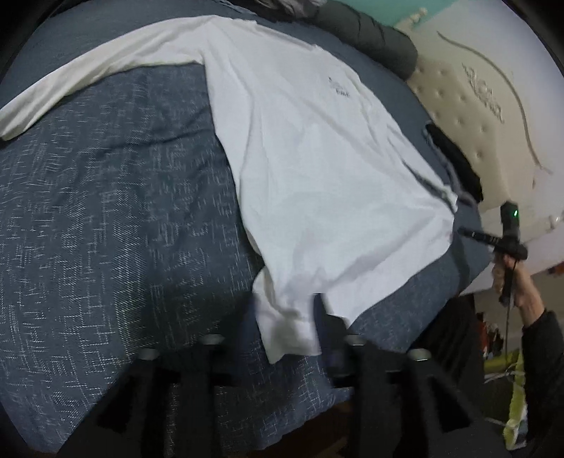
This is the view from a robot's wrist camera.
Q: Which of point <187, 345> and point <161, 185> is the camera farther from? Reply in plain English.
A: Point <161, 185> is deeper.
Q: For point <429, 151> and point <197, 226>, whose distance to the camera is larger? Reply in plain English.
A: Probably point <429, 151>.
Q: depth of point <325, 155>
Reply in plain English.
A: I'd say 27.0 centimetres.
